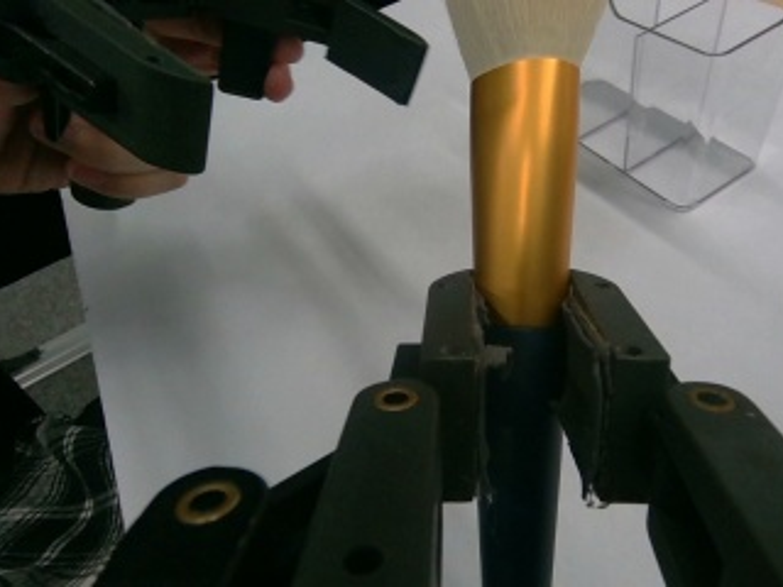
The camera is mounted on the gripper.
Width of the gold ferrule at x=524, y=91 please. Give it in meters. Reply in plain English. -> The estimated width of the gold ferrule at x=524, y=91 is 0.016 m.
how long the gold ferrule at x=524, y=91 is (meters)? Reply in plain English. -> The longest visible dimension of the gold ferrule at x=524, y=91 is 0.040 m.
Give the depth of the gold ferrule at x=524, y=91 relative to the camera. Give it in meters. Reply in plain English. -> Looking through the camera, the gold ferrule at x=524, y=91 is about 0.079 m away.
